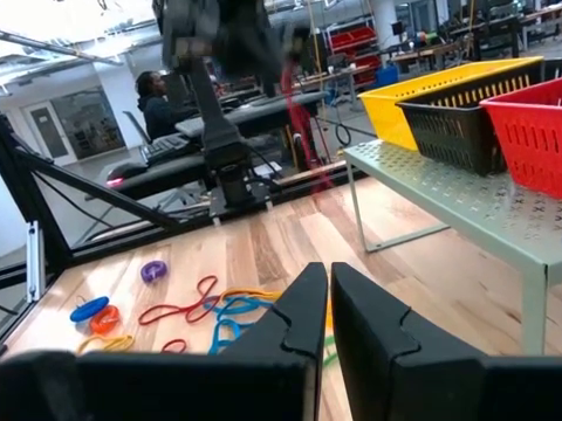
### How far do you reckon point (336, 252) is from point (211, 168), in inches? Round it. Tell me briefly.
From point (336, 252) to point (211, 168) it is 13 in.

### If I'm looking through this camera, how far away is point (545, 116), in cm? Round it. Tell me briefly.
In camera coordinates, point (545, 116) has a depth of 18 cm.

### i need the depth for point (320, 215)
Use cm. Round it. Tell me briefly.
The distance from the camera to point (320, 215) is 65 cm.

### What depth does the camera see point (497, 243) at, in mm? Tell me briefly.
In camera coordinates, point (497, 243) has a depth of 188 mm.

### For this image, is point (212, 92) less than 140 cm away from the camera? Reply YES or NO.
YES

